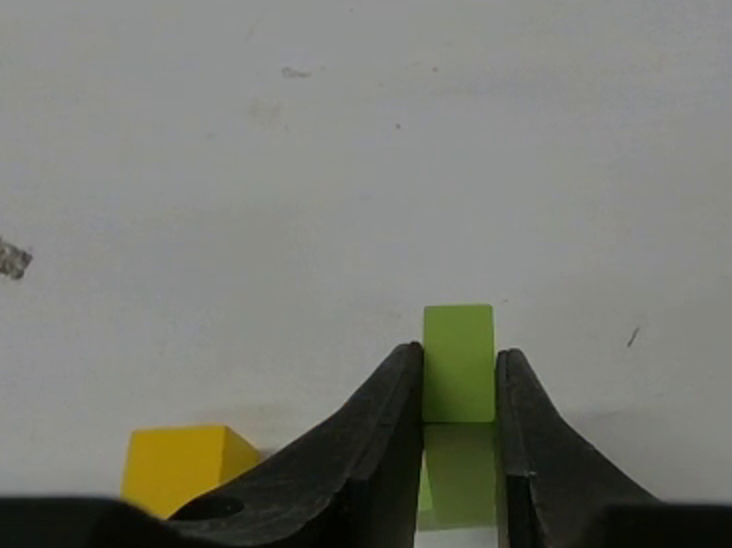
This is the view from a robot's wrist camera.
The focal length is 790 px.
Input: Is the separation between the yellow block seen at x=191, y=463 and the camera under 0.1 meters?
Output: no
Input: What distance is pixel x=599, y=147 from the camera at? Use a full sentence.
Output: In this image, the depth of pixel x=599, y=147 is roughly 0.245 meters.
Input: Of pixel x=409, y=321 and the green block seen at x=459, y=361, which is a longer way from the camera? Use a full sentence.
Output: Of pixel x=409, y=321 and the green block seen at x=459, y=361, the camera is farther from pixel x=409, y=321.
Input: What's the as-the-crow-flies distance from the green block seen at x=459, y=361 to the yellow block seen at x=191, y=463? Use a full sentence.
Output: From the green block seen at x=459, y=361 to the yellow block seen at x=191, y=463 it is 0.090 meters.
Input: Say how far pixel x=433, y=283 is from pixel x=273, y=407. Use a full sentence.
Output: A string stretched from pixel x=433, y=283 to pixel x=273, y=407 would measure 0.058 meters.
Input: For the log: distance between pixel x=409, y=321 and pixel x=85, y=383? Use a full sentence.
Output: The segment joining pixel x=409, y=321 and pixel x=85, y=383 has a length of 0.097 meters.
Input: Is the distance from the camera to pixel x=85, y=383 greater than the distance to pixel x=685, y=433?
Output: yes
